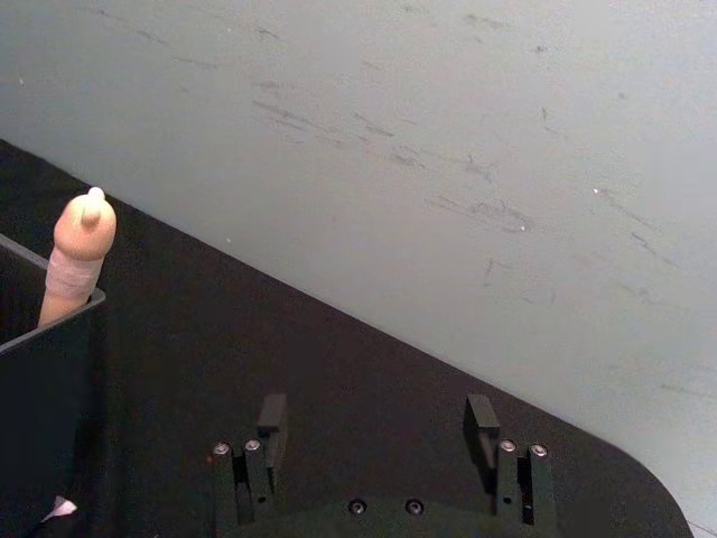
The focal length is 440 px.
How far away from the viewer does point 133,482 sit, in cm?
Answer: approximately 23.2 cm
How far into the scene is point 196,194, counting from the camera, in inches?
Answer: approximately 18.2 in
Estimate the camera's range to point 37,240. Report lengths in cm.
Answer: approximately 37.0 cm
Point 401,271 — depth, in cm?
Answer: approximately 42.6 cm
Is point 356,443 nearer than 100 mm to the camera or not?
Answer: no
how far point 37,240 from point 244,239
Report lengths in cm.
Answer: approximately 18.0 cm
